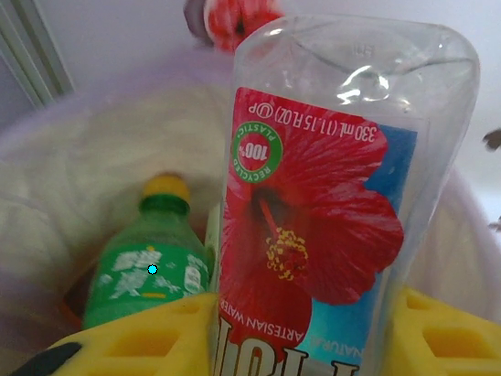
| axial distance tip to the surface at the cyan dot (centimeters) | 6 |
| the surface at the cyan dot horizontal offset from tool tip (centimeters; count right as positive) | -7 |
